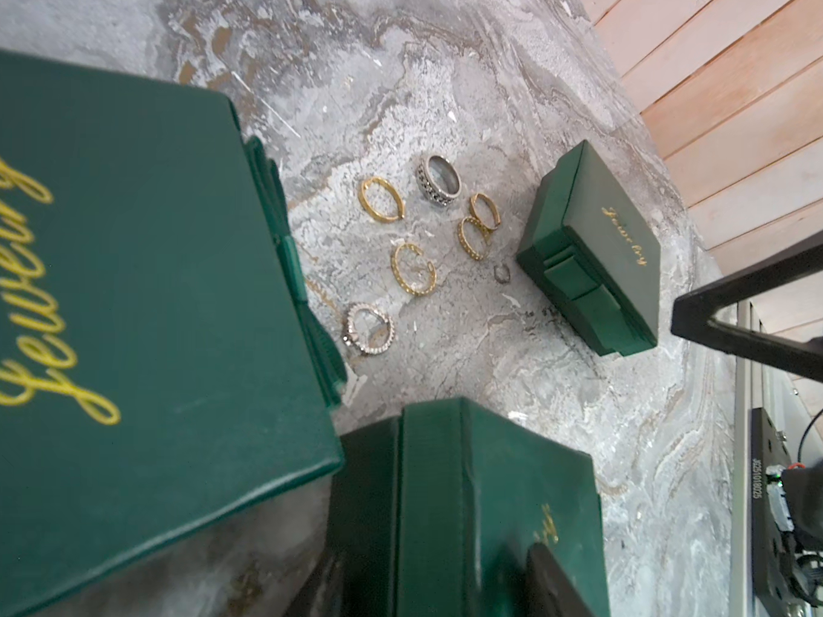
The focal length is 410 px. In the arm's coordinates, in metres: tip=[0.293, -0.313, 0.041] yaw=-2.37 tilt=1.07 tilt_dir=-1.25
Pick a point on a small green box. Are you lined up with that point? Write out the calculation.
Small green box: at (590, 249)
Where the gripper would land if lowered vertically: (436, 565)
Gap right in the image ≈ 0.086 m
Gap up in the image ≈ 0.119 m
Image right, in the arm's axes = (cos(yaw), sin(yaw)) = (cos(-2.37), sin(-2.37)) = (-0.717, -0.697)
Image up, in the arm's axes = (-sin(yaw), cos(yaw)) = (0.697, -0.717)
Move = gap right × image right + gap up × image up = 0.086 × (-0.717, -0.697) + 0.119 × (0.697, -0.717) = (0.021, -0.145) m
Goal = tip + move = (0.293, -0.313) + (0.021, -0.145) = (0.314, -0.458) m
Length of the move = √(0.021² + (-0.145)²) = 0.147 m
Lined up (within 0.02 m)? 0.147 ≥ 0.02, so no
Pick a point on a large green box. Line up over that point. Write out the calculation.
Large green box: at (103, 358)
Where the gripper would land if lowered vertically: (436, 565)
Gap right in the image ≈ -0.070 m
Gap up in the image ≈ 0.029 m
Image right, in the arm's axes = (cos(yaw), sin(yaw)) = (cos(-2.37), sin(-2.37)) = (-0.717, -0.697)
Image up, in the arm's axes = (-sin(yaw), cos(yaw)) = (0.697, -0.717)
Move = gap right × image right + gap up × image up = -0.070 × (-0.717, -0.697) + 0.029 × (0.697, -0.717) = (0.070, 0.028) m
Goal = tip + move = (0.293, -0.313) + (0.070, 0.028) = (0.363, -0.285) m
Length of the move = √(0.070² + 0.028²) = 0.075 m
Lined up before the move (within 0.02 m)? 0.075 ≥ 0.02, so no
